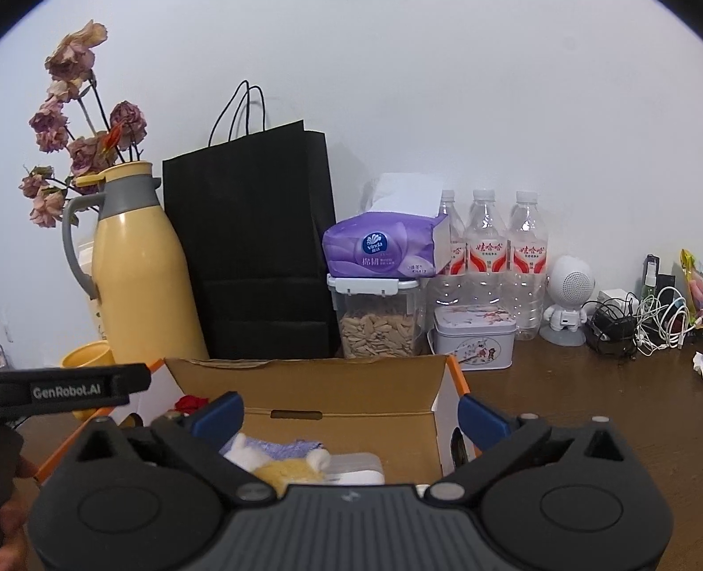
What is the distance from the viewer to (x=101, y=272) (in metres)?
0.310

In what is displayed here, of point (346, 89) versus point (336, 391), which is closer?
point (336, 391)

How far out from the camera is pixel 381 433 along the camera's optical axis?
299mm

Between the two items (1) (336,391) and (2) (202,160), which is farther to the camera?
(2) (202,160)

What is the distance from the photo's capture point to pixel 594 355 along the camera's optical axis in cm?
38.5

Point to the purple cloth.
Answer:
(280, 447)

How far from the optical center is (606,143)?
1.281 feet

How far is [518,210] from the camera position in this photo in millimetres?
439

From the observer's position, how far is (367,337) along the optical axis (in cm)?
41.0

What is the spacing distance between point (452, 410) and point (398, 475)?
7.3 centimetres

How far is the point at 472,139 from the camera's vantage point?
0.442 metres

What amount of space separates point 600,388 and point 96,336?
1090 millimetres

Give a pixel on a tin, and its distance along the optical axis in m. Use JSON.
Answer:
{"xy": [473, 337], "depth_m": 0.384}

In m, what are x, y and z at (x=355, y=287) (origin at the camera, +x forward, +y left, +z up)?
(0.386, -0.004, -0.003)

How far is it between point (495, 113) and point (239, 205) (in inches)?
15.84

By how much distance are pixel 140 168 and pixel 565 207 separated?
612 millimetres

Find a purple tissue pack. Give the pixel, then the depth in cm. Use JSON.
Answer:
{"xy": [382, 246], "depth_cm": 36.6}

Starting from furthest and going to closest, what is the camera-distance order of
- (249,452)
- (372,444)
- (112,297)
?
(112,297)
(372,444)
(249,452)

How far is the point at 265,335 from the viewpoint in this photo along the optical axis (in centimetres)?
45.9

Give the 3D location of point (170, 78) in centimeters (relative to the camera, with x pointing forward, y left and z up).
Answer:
(48.7, 35.6, 42.4)

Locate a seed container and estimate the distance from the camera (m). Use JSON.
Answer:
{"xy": [378, 321], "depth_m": 0.401}
